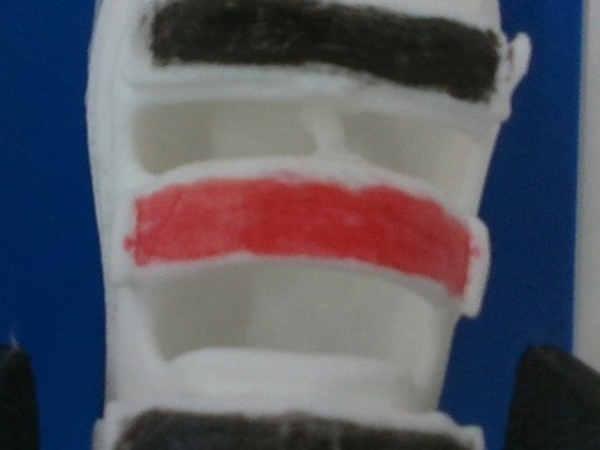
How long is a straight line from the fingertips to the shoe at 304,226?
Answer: approx 1.6 inches
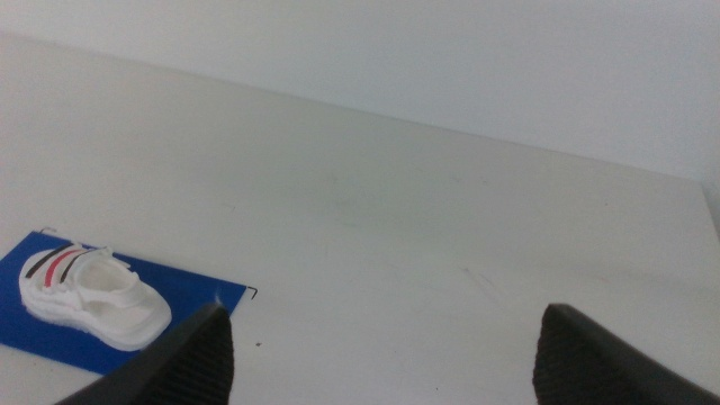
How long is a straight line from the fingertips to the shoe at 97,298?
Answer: approx 11.9 inches
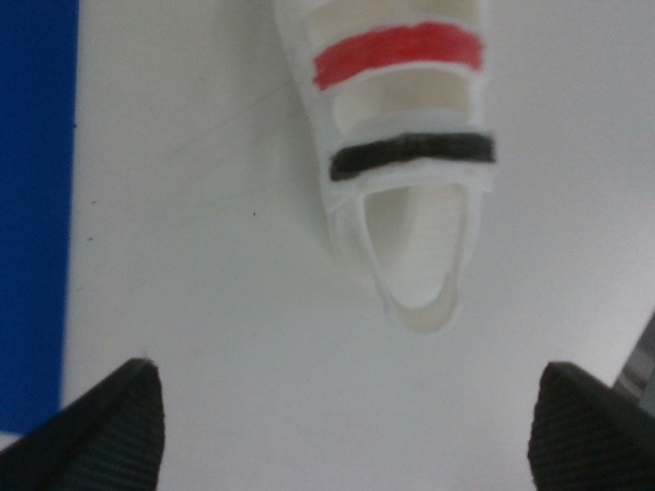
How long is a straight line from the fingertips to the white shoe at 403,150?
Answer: approx 2.4 inches
